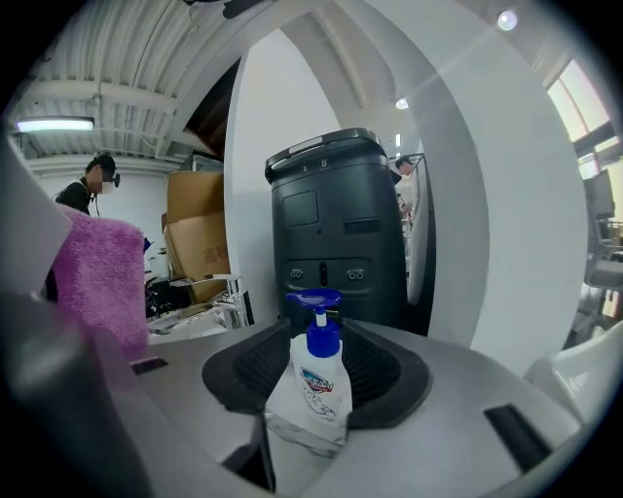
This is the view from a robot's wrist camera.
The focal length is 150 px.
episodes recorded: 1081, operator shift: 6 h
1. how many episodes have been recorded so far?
1081 episodes
2. Tell me the distance from the viewpoint to the spot at (317, 177). In cm, please. Format: JSON
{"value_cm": 49.8}
3. Give me the depth of the spot at (297, 126). In cm, please. Format: JSON
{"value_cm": 110.5}
4. is the spot at (240, 219) nearer to camera compared to the dark cabinet seen at (336, 224)
Format: JSON
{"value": false}
5. Between the dark cabinet seen at (336, 224) and the spot at (396, 298), what's the distance (cm)? Format: JSON
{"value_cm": 34.0}
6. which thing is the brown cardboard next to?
The brown cardboard is next to a white wall or panel, on its left side.
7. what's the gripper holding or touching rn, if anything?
It looks to be holding a white pump bottle with a blue top between its jaws.
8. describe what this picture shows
A fisheye wrist view of a workshop-like room with a white and blue pump bottle at the gripper, a big dark unit behind it, a fuzzy purple cloth and cardboard on the left, and a person in a dark cap in the background.
